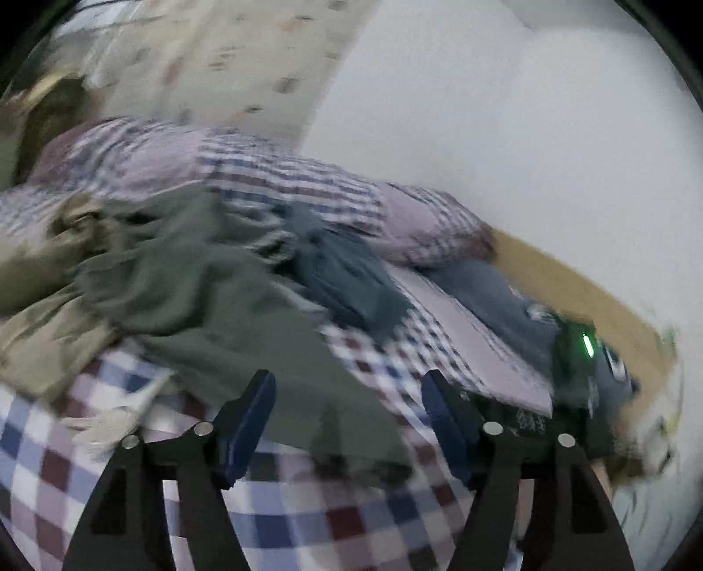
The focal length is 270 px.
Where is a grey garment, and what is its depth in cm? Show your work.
Pixel: (342, 276)
Endpoints: (284, 225), (401, 323)
Size in pixels = sqrt((401 - 284)**2 + (323 - 225)**2) = 153 px
Real size ~ 26.2 cm
Depth = focal length * real size / size in pixels = 270 * 26.2 / 153 = 46.2 cm
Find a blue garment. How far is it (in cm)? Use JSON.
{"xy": [526, 324], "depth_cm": 75.1}
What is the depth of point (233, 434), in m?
0.07
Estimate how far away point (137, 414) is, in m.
0.14
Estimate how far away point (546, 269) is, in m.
0.97
